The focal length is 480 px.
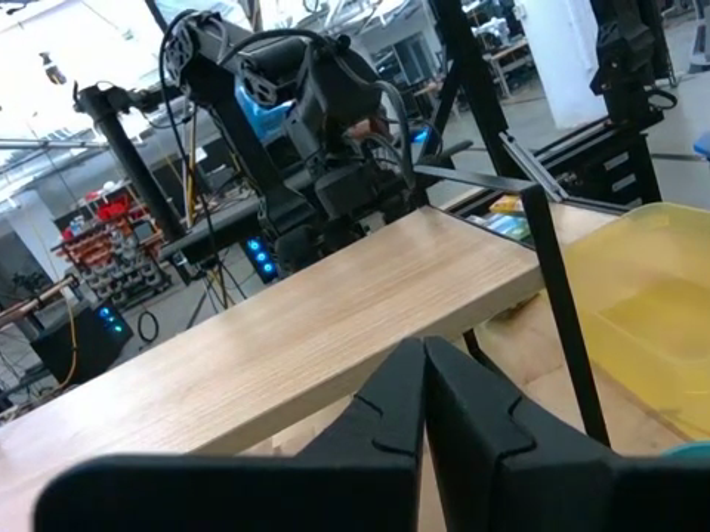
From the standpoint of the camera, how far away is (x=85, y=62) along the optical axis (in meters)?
3.941

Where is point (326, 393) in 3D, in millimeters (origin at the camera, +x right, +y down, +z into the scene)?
(-14, 64, 239)

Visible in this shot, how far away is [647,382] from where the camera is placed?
285mm

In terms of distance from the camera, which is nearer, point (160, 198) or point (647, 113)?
point (647, 113)

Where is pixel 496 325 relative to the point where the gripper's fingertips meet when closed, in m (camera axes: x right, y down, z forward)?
(0.121, 0.038, 0.346)

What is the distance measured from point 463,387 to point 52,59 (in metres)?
4.773

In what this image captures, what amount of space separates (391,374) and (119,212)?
15.612 feet

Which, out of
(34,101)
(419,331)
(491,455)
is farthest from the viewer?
(34,101)

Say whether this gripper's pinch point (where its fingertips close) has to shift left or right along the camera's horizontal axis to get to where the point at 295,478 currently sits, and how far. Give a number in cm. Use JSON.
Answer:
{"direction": "left", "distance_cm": 2.0}

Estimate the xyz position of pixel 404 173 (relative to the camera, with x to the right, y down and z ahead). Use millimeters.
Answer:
(48, -89, 462)

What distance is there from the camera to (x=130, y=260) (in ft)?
14.554

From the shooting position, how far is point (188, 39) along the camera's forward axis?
0.591 metres

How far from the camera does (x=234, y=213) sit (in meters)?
1.167

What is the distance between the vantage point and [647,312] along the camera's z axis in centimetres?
36.9

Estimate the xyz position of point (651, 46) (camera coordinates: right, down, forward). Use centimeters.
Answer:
(47.2, -34.9, 73.3)

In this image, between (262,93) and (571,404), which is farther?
(262,93)

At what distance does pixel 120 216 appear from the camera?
434.5cm

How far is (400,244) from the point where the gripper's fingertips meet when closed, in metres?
0.263

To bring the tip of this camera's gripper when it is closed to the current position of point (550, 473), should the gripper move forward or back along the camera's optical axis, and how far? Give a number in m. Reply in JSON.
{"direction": "back", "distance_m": 0.063}

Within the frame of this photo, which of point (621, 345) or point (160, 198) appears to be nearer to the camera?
point (621, 345)

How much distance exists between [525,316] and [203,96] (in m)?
0.504

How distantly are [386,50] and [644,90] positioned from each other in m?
3.789

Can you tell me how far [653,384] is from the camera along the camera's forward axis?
0.279 meters

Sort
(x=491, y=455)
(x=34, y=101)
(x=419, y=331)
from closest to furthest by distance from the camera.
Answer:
(x=491, y=455)
(x=419, y=331)
(x=34, y=101)

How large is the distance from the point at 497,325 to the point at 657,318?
5.44 inches

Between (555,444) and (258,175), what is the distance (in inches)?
26.63

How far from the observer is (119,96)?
1.094 m
